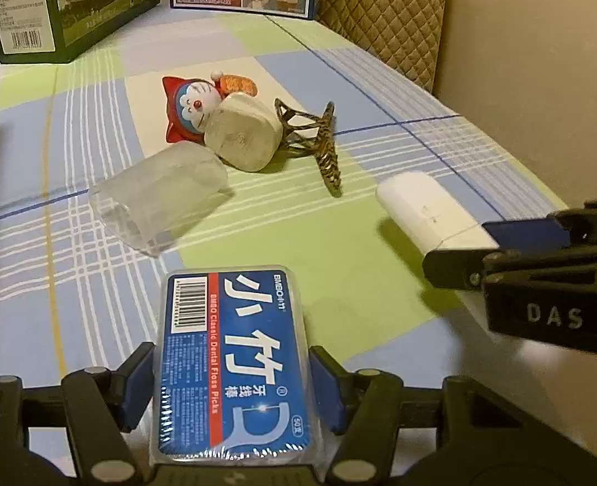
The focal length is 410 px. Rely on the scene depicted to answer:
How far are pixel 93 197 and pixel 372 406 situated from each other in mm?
223

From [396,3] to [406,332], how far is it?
73.4 cm

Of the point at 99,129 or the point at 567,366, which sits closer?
the point at 567,366

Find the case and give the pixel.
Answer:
(427, 213)

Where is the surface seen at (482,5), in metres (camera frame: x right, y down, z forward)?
(0.427, -0.517, 0.741)

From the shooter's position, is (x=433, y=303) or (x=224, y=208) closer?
(x=433, y=303)

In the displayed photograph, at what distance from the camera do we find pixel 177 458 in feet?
0.35

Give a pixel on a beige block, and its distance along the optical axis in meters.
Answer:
(242,139), 0.270 meters

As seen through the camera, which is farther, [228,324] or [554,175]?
[554,175]

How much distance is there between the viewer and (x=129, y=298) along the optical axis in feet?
0.66

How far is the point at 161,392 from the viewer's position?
0.12 metres

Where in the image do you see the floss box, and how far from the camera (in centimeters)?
(231, 360), 13.2 centimeters

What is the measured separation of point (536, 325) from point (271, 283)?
9.7 cm

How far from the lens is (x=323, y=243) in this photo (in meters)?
0.24

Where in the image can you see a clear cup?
[159, 200]

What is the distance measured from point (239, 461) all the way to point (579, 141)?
0.84 meters

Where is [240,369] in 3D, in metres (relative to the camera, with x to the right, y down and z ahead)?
(-0.019, 0.042, 0.131)

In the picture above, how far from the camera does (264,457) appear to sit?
0.365 feet

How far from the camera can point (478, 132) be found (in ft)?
1.22

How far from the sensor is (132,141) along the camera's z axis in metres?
0.30

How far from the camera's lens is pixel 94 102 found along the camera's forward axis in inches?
13.23
